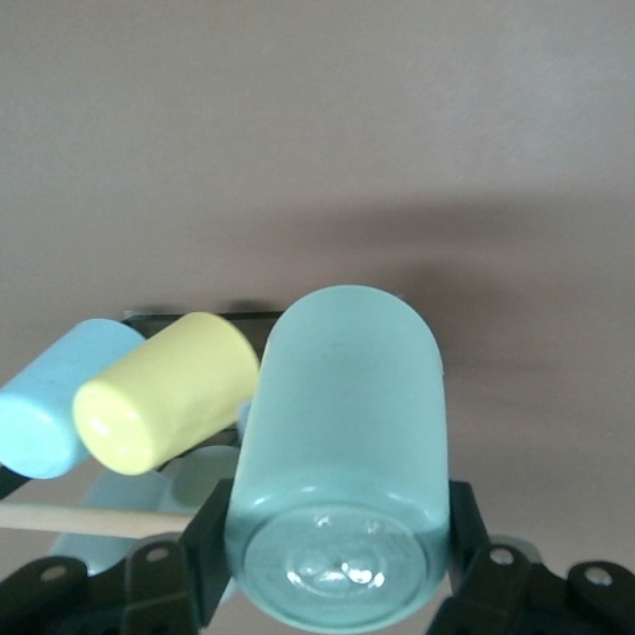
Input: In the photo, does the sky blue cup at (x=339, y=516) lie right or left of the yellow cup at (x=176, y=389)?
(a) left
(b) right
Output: (b)
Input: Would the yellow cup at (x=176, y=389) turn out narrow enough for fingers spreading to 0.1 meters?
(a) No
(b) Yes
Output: (b)
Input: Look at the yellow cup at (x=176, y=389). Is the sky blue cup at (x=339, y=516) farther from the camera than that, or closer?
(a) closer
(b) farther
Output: (a)
